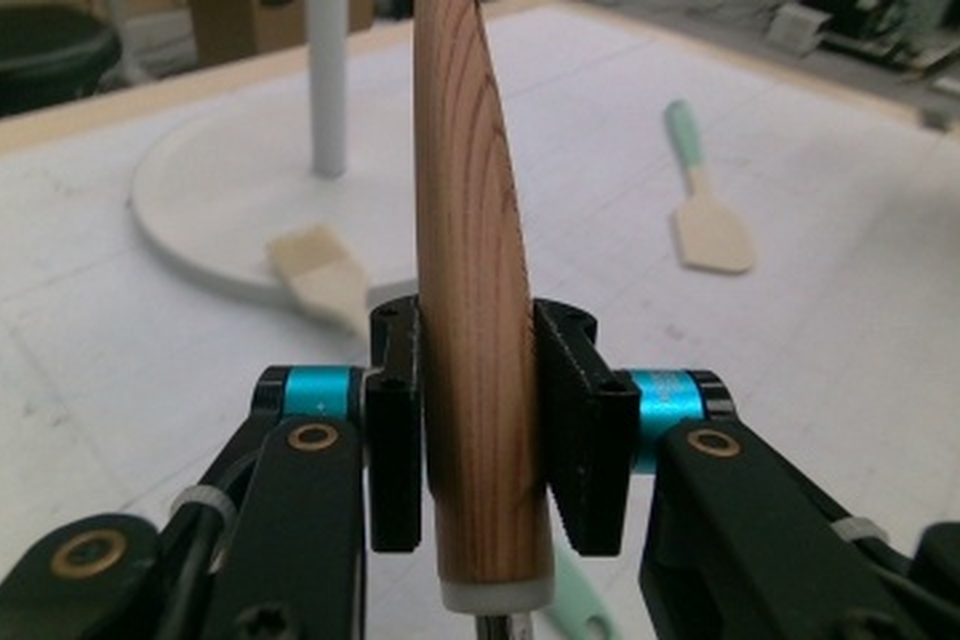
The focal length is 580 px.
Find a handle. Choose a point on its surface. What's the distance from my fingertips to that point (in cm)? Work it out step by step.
Where the fingertips would meet: pixel (470, 357), depth ≈ 11.4 cm
Handle: pixel (470, 268), depth ≈ 8.3 cm
Forward = object depth - fingertip depth = 8.3 - 11.4 = -3.1 cm
Right of the fingertips ≈ -0.3 cm
Down from the fingertips ≈ -1.5 cm
Straight-line distance = √(forward² + right² + down²) = √((-3.1)² + (-0.3)² + (-1.5)²) = 3.5 cm
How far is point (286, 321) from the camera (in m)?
0.253
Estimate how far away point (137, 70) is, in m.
1.743
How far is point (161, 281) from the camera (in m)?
0.266
